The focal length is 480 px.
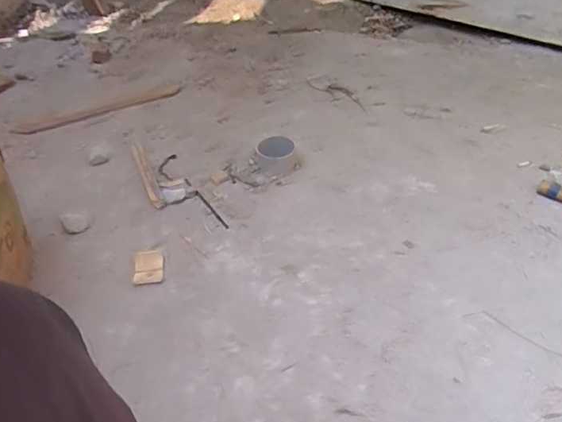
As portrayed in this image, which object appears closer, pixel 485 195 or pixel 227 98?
pixel 485 195

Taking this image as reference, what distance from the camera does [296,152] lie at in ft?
3.710

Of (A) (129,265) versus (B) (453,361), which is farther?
(A) (129,265)

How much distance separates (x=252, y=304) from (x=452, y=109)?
2.803 ft

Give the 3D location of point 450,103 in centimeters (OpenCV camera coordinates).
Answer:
(48.0, -30.3, 136.2)

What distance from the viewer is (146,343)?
2.680 feet

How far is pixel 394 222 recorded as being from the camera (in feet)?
3.308

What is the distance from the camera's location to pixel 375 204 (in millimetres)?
1047

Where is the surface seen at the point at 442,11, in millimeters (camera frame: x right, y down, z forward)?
(575, -708, 1716)

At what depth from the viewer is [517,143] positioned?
3.966ft

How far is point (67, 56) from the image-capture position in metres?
1.537

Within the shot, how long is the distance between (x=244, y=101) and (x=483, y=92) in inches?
27.25

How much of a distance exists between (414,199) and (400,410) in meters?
0.490

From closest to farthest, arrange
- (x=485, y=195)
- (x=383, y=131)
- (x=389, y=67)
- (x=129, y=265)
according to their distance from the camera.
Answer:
1. (x=129, y=265)
2. (x=485, y=195)
3. (x=383, y=131)
4. (x=389, y=67)

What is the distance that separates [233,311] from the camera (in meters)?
0.847

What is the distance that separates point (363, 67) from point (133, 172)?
30.38 inches

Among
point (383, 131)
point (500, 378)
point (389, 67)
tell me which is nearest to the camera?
point (500, 378)

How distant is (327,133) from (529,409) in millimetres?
747

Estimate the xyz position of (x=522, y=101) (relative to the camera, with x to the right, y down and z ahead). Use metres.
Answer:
(0.680, -0.308, 1.348)

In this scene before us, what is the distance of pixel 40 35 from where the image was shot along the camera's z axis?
1.609 meters

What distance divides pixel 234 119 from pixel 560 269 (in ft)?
2.716

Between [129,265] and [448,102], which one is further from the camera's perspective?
[448,102]

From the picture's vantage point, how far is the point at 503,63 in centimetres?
152.6
